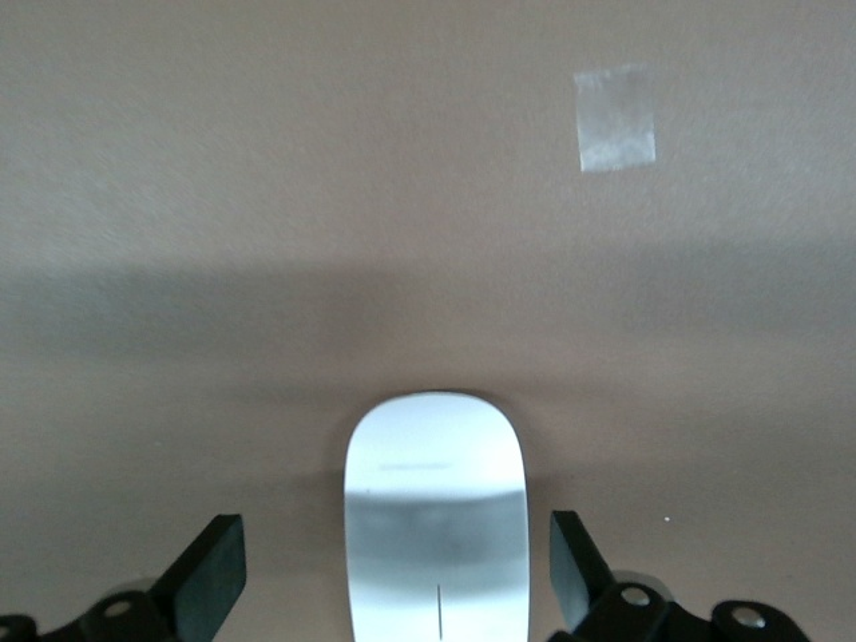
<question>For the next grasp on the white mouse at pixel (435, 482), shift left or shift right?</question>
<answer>right</answer>
